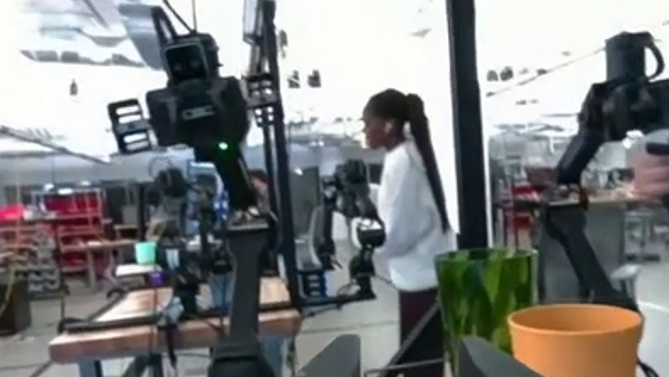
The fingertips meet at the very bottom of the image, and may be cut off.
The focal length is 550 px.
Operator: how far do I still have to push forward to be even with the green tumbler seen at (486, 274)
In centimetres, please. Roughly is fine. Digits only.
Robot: 34
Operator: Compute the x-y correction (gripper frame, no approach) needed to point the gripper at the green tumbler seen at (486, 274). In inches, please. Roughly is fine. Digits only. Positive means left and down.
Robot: (-4, 4)
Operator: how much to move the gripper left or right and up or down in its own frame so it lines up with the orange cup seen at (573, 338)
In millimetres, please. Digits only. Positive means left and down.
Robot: (-117, 103)
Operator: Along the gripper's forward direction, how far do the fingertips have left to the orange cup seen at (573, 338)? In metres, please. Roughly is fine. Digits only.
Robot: 0.21
